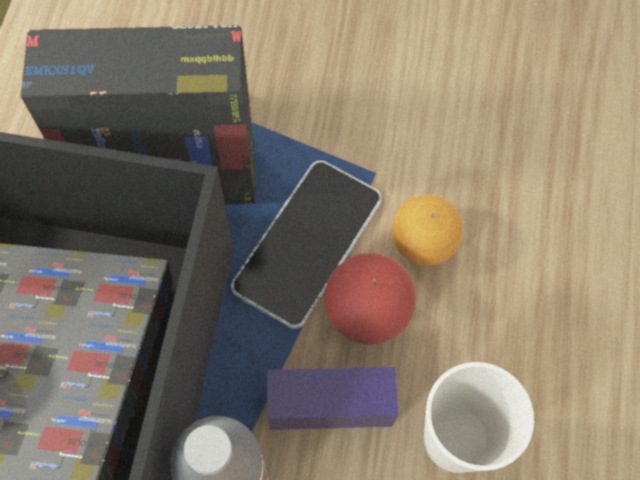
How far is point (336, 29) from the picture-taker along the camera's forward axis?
2.992 feet

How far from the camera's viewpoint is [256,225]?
32.42 inches

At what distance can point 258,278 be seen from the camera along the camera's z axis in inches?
31.27

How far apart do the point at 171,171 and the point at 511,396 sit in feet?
1.041

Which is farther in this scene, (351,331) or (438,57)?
(438,57)

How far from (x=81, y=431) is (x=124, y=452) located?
127 millimetres

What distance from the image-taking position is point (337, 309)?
2.403ft

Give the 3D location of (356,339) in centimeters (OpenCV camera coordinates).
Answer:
(3.1, 8.6, 74.2)

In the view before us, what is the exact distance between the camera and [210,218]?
66.4 cm

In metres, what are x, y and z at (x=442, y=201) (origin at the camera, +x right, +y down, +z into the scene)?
(0.110, -0.035, 0.777)

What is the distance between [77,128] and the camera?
0.687 meters

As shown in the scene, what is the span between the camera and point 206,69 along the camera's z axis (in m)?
0.652

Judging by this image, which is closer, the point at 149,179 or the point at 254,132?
the point at 149,179

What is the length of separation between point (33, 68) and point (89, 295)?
183 mm

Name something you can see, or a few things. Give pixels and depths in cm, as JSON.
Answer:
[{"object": "phone", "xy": [306, 244], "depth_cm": 80.8}, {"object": "box", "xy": [147, 95], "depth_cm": 64.6}]

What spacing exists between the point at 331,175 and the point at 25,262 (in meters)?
0.293

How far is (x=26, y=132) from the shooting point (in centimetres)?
85.8
